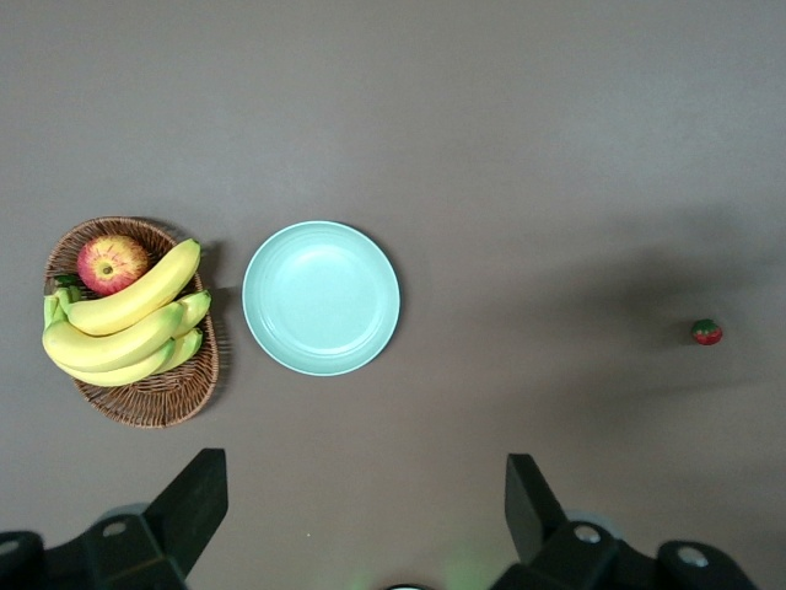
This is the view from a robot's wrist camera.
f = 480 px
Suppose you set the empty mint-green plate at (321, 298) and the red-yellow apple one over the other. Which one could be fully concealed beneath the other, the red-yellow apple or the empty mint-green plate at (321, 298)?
the red-yellow apple
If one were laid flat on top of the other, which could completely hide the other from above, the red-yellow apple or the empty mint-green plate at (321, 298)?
the empty mint-green plate
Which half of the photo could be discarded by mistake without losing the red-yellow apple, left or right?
right
